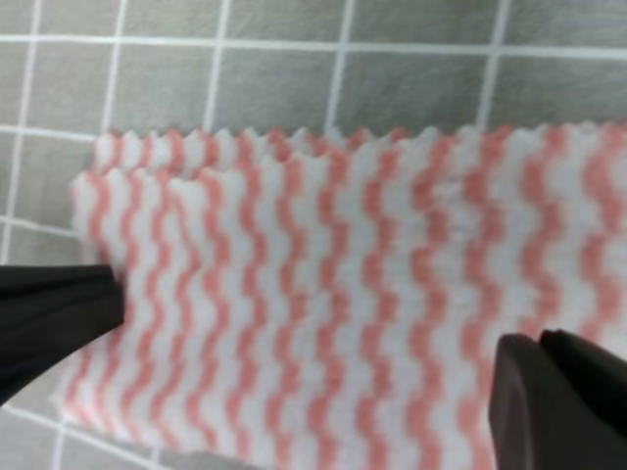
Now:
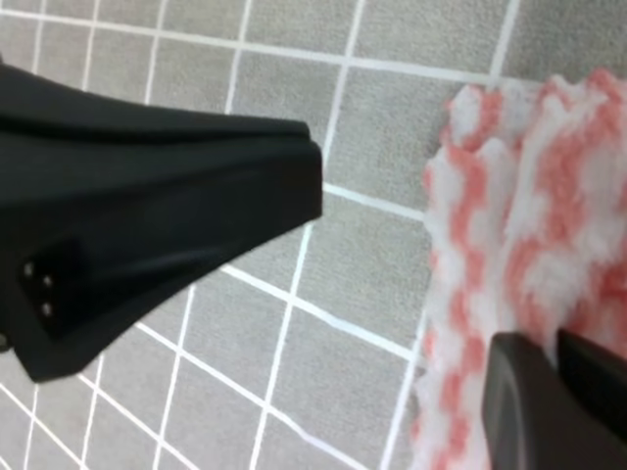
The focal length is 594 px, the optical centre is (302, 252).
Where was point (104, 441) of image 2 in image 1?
out of view
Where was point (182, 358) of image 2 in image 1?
out of view
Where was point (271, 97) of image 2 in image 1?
out of view
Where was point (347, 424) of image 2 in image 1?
[42, 393]
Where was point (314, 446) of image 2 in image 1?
[23, 416]
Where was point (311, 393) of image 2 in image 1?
hidden
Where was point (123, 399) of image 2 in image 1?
out of view
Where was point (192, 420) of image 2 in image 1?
out of view
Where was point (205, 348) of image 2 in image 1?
out of view
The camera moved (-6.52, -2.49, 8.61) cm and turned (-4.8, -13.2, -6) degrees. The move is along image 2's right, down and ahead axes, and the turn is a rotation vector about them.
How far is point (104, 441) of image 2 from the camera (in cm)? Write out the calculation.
Match in image 1: out of view, so can't triangulate
Estimated depth: about 26.1 cm
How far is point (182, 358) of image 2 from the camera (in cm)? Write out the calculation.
Match in image 1: out of view, so can't triangulate
Estimated depth: about 22.9 cm
